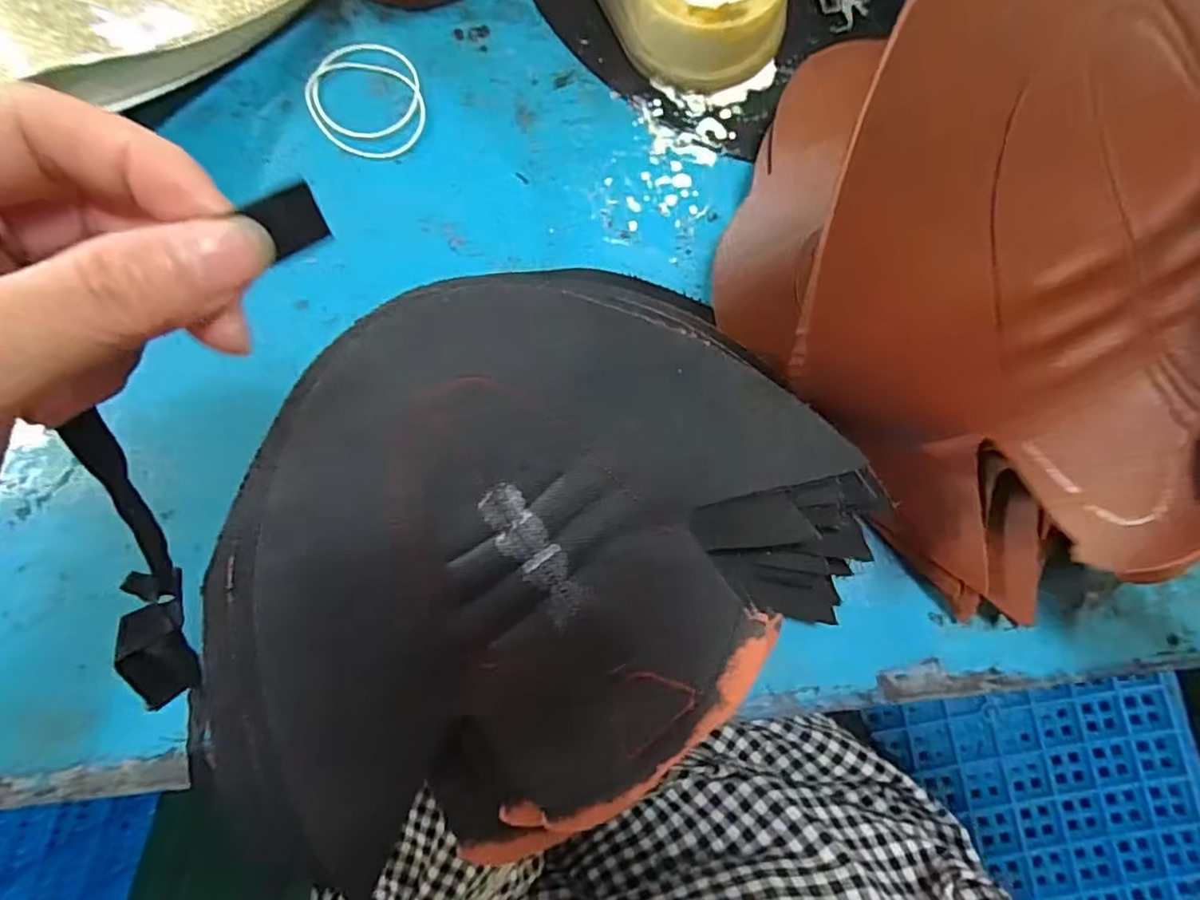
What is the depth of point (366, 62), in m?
0.303
